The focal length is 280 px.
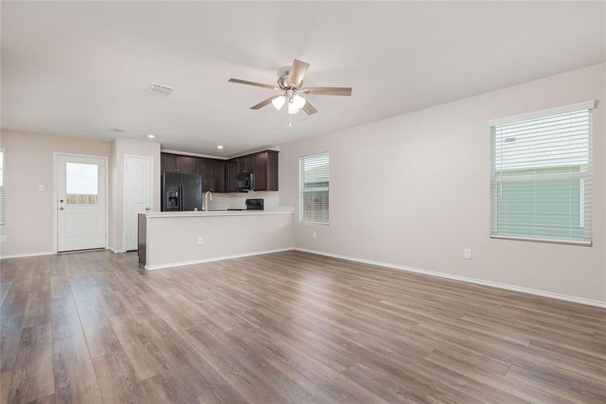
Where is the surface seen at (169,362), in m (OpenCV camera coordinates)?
(-0.88, 1.05, 1.83)

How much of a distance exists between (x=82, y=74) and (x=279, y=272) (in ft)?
11.0

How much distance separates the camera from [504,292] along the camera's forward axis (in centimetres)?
322

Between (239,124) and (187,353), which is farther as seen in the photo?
(239,124)

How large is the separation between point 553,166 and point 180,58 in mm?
4046

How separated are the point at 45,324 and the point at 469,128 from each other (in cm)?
497

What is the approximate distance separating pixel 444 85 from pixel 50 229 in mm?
7337

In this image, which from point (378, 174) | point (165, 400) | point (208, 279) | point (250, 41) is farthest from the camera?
point (378, 174)

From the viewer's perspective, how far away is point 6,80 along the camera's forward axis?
3.01 meters

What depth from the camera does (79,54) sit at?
8.25 ft

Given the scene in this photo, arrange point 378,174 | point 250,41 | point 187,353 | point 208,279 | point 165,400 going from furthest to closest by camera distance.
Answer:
point 378,174 > point 208,279 > point 250,41 > point 187,353 > point 165,400

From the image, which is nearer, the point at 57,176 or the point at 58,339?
the point at 58,339

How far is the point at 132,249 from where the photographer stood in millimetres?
6047

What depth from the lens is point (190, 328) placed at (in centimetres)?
234

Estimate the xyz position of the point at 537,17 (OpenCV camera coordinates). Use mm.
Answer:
(1746, -1368, 2080)

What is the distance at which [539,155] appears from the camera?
317 centimetres

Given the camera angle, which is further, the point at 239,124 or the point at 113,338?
the point at 239,124

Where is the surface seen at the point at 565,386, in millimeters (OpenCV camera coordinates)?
(1499, 1049, 1594)

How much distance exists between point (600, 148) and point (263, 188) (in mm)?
5569

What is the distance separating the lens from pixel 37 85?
3.15 meters

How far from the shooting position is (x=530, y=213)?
324 centimetres

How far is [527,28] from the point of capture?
2.20 m

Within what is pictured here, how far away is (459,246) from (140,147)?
20.7ft
